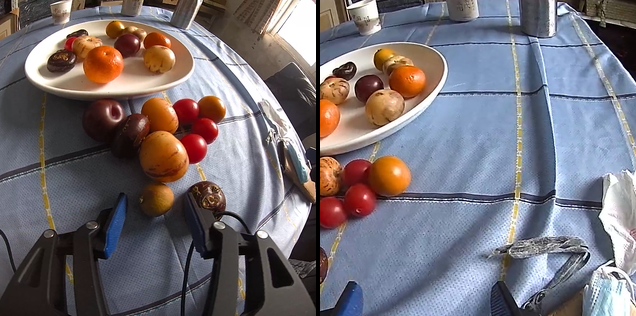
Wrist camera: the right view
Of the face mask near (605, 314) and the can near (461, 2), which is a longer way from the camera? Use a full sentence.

Of the face mask near (605, 314) and the can near (461, 2), the one with the larger depth is the can.

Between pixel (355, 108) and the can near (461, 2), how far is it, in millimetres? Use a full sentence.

The direct distance between the can near (461, 2) and pixel (355, 108) works out to 349 millimetres.

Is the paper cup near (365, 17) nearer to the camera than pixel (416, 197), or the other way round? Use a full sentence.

In this photo, of pixel (416, 197) and the paper cup near (365, 17), the one closer to the camera is pixel (416, 197).

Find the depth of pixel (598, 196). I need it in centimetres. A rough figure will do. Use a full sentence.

Looking through the camera, pixel (598, 196) is about 24 centimetres away.

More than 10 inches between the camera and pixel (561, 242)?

Nope

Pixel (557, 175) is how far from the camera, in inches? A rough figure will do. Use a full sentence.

Relative to the camera, pixel (557, 175) sits at a depth of 10 inches.

